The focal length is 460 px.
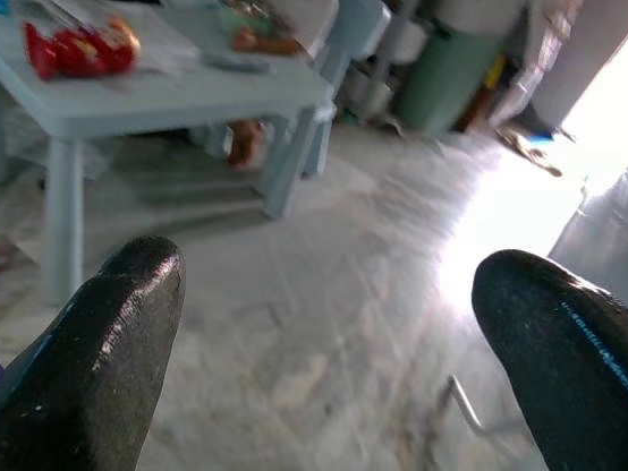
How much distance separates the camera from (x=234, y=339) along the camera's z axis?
1.038m

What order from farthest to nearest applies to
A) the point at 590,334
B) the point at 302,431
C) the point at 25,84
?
the point at 302,431, the point at 25,84, the point at 590,334

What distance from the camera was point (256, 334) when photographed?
1069 mm

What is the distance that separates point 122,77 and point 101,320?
2.955ft

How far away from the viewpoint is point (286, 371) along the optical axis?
102.6 cm

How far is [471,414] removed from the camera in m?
1.077

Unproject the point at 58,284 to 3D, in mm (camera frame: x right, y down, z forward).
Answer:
(-516, 99, 908)

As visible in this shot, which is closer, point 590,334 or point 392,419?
point 590,334

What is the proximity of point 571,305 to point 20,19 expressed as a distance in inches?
42.24

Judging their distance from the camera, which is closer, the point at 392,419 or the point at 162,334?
the point at 162,334

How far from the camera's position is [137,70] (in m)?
0.879

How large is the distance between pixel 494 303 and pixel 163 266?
0.219 ft

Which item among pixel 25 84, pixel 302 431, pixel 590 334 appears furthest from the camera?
pixel 302 431

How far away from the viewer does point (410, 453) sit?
39.05 inches

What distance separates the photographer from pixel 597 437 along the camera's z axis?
69 millimetres

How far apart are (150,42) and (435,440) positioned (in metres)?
1.077

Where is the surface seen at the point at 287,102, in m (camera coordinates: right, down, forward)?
(-0.064, -0.309, 1.053)

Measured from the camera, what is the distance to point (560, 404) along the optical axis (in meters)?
0.077

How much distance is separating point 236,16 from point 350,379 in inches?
36.48

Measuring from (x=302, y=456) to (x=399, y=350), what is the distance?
1.290ft

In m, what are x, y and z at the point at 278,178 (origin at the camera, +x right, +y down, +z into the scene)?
(-0.105, -0.165, 1.312)

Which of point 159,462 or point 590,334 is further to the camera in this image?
point 159,462

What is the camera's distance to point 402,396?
3.565 ft
